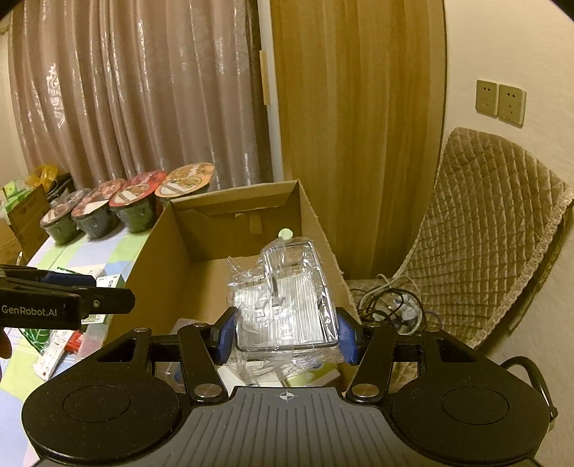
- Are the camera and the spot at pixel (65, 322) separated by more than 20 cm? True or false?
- False
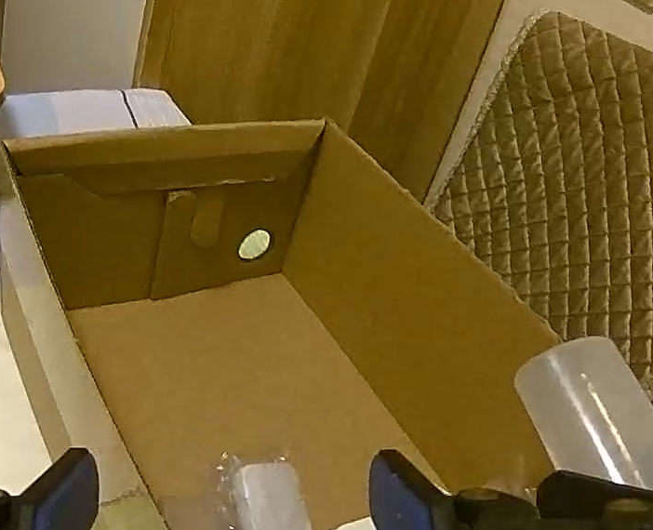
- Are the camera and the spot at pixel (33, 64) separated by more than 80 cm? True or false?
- True
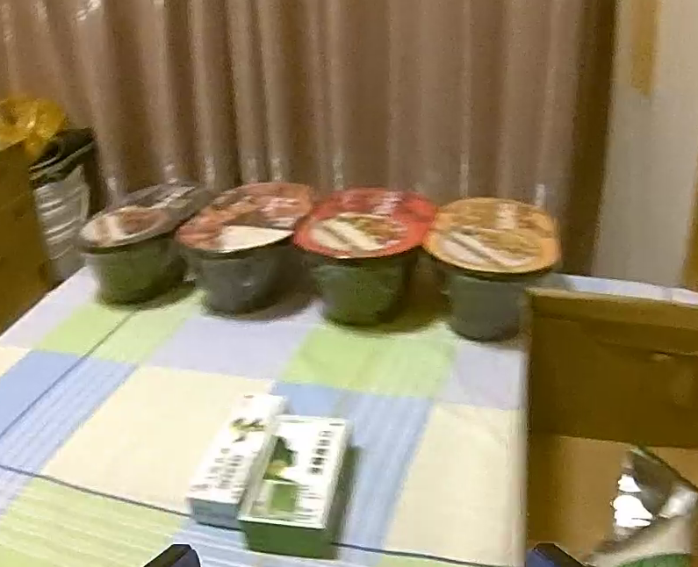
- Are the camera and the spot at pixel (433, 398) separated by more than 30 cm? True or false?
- True
